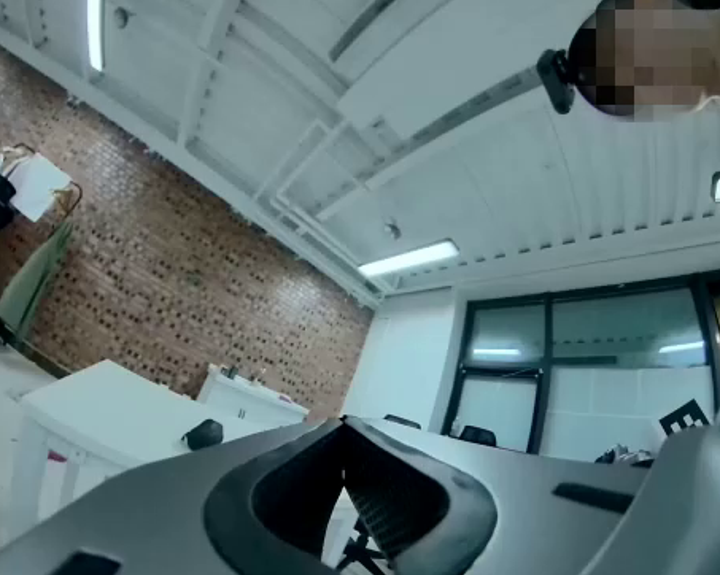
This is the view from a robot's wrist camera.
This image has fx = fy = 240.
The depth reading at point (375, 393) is 9.2 ft.
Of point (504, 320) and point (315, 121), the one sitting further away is point (504, 320).
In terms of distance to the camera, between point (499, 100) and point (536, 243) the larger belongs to point (536, 243).
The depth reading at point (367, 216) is 8.9 ft.
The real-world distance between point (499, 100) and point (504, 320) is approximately 7.2 ft.
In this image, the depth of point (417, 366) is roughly 8.7 ft.
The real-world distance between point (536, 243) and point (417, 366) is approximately 6.0 ft.
